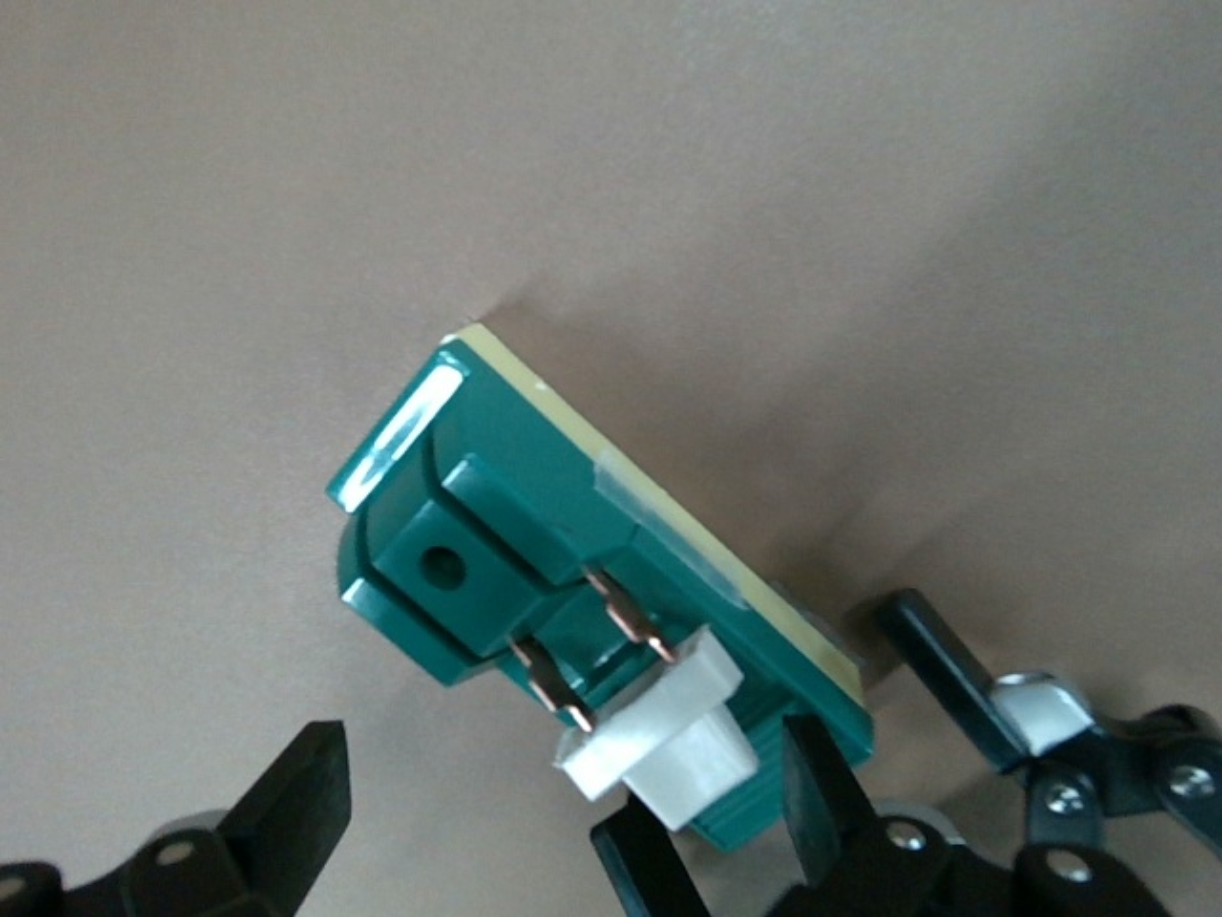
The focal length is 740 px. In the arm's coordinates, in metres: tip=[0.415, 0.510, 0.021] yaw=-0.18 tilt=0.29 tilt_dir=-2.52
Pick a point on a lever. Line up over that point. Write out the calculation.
Lever: pixel (667, 751)
Going straight down, the gripper lands at: (589, 672)
Gap right in the image: about 0.025 m
Gap up in the image: about 0.015 m (measured parallel to the ground, though from here the point appears below the landing spot)
Image right, in the arm's axes = (cos(yaw), sin(yaw)) = (cos(-0.18), sin(-0.18)) = (0.984, -0.179)
Image up, in the arm's axes = (-sin(yaw), cos(yaw)) = (0.179, 0.984)
Move = gap right * image right + gap up * image up = 0.025 * (0.984, -0.179) + 0.015 * (0.179, 0.984) = (0.027, 0.010) m
New position = tip + move = (0.415, 0.510) + (0.027, 0.010) = (0.442, 0.520) m
Length of the move = sqrt(0.027^2 + 0.010^2) = 0.029 m
Already lined up (within 0.02 m)? 0.029 >= 0.02, so no
